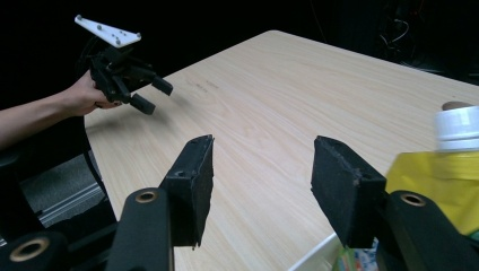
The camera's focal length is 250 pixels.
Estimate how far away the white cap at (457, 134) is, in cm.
12.2
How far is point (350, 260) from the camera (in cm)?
24.4
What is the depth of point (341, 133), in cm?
39.5
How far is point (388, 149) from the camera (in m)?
0.358
